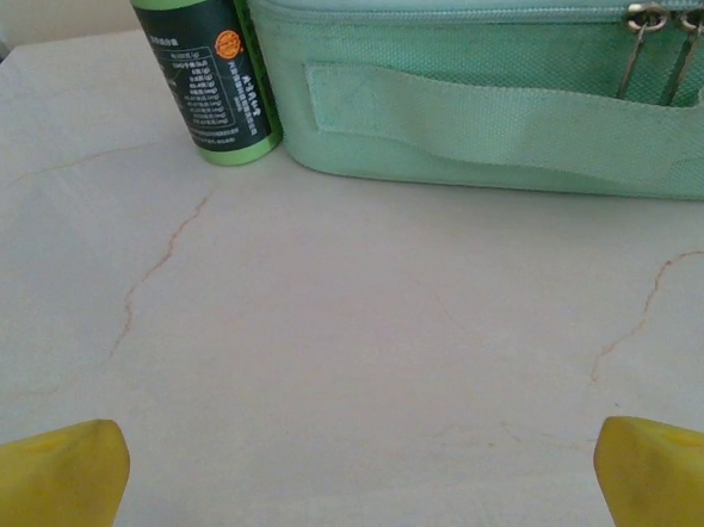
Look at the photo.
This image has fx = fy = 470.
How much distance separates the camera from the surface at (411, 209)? Depth: 22.1 cm.
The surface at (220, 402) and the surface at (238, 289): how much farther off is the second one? About 3.3 cm further away.
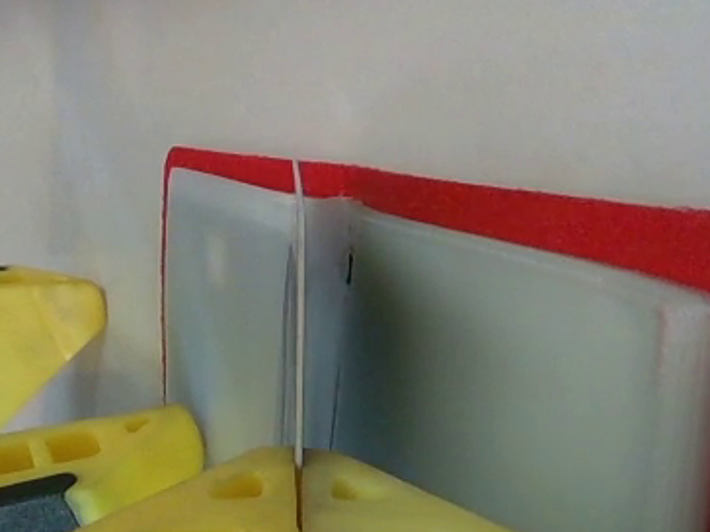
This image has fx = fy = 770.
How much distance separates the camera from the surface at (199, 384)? Depth: 16.8 cm.
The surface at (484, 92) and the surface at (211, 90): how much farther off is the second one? About 6.8 cm further away.
